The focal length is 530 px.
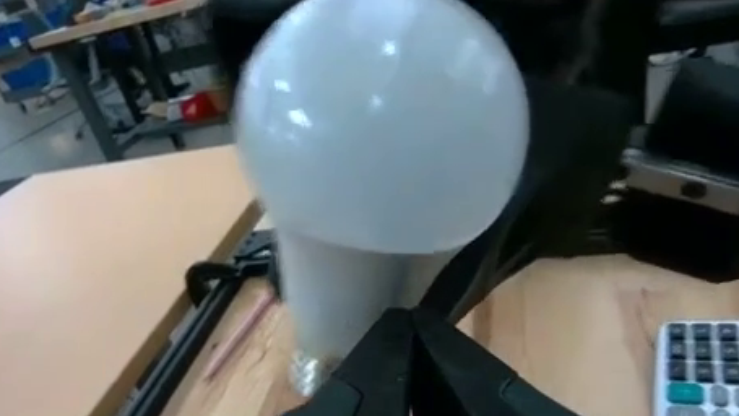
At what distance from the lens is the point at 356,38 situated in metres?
0.098

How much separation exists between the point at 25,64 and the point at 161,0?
411.7cm

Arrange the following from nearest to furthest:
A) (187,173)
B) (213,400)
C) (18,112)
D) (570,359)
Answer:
(570,359) < (213,400) < (187,173) < (18,112)

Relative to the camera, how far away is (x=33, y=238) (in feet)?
3.063

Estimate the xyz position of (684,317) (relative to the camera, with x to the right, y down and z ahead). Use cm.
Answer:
(26.9, 9.4, 44.5)

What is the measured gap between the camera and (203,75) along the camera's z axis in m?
3.011

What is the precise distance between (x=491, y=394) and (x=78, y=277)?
2.694ft

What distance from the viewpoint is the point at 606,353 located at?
433 mm

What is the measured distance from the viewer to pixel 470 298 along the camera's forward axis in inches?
5.20

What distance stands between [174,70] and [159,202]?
2330mm

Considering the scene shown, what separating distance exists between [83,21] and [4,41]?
3.676m

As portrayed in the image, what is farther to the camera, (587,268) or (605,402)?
(587,268)

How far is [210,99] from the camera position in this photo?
2714 mm

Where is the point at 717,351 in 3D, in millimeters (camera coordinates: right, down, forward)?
(260, 108, 389)

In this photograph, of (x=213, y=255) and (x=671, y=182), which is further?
(x=213, y=255)

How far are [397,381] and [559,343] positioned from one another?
0.426 m

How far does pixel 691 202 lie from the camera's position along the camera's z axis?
0.530ft

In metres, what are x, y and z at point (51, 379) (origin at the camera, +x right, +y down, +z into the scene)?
(-0.350, 0.188, 0.557)

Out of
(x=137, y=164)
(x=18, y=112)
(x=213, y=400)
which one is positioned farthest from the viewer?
(x=18, y=112)

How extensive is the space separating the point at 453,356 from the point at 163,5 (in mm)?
2524

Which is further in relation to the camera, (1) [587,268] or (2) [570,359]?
(1) [587,268]

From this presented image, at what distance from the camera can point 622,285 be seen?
0.498 meters

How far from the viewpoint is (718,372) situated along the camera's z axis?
0.373 metres
